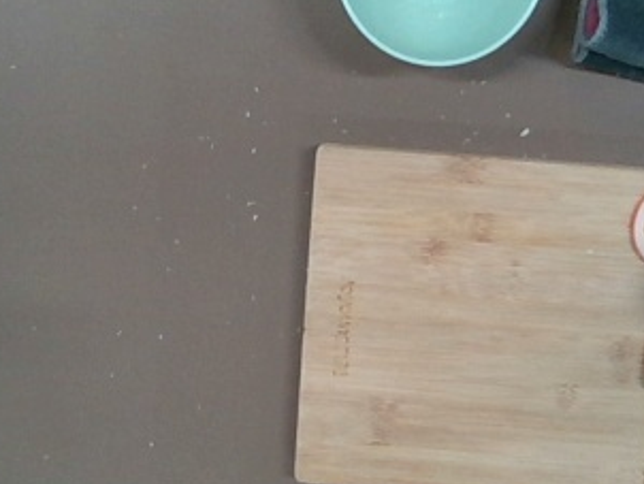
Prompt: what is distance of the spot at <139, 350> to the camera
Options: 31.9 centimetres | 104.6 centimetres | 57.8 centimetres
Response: 57.8 centimetres

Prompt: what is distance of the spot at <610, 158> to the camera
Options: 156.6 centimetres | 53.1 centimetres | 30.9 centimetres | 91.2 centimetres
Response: 53.1 centimetres

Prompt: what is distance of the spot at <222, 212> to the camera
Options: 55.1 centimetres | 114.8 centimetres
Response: 55.1 centimetres

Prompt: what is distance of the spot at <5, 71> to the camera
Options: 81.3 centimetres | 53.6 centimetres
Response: 53.6 centimetres

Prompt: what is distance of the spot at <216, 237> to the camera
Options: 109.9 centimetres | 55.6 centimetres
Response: 55.6 centimetres

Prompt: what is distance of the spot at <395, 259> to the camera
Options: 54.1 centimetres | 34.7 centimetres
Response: 54.1 centimetres

